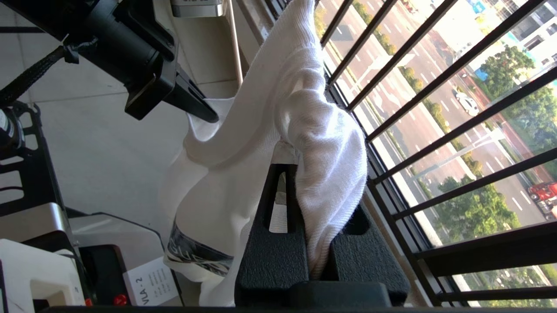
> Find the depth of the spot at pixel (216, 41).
154.7 cm
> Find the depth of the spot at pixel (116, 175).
101.9 cm
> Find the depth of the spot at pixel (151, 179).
105.6 cm
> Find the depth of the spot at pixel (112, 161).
104.0 cm
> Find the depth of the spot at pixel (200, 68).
141.3 cm
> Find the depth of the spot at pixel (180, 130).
120.6 cm
